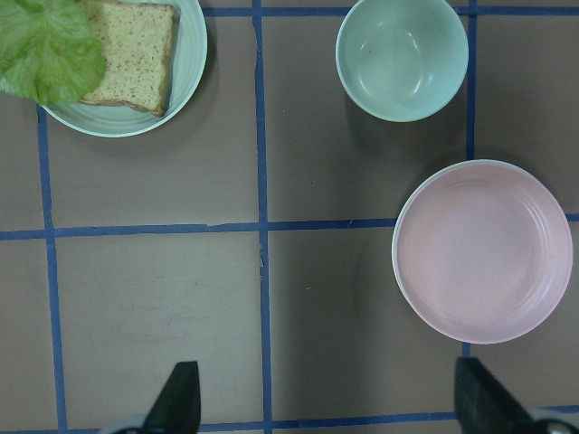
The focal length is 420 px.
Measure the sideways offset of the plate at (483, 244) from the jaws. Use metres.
right 0.210m

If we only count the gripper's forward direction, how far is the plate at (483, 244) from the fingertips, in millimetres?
335mm

